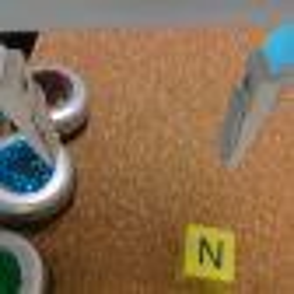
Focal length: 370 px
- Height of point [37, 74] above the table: 0.041 m
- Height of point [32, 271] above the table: 0.034 m
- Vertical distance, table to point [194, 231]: 0.035 m
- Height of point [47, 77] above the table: 0.040 m
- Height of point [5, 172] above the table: 0.044 m
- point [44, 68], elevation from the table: 0.040 m
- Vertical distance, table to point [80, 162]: 0.000 m
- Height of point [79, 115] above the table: 0.029 m
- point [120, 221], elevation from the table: 0.000 m
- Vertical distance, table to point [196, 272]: 0.034 m
